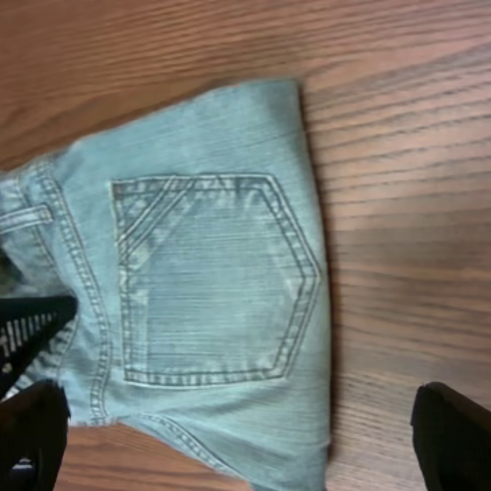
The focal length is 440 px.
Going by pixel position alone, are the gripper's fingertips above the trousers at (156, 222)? no
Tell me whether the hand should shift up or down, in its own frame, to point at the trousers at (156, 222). down
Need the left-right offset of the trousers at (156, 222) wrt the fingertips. left: 54 mm
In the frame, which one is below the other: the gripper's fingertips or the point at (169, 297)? the gripper's fingertips
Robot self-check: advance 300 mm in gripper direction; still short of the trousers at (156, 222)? no
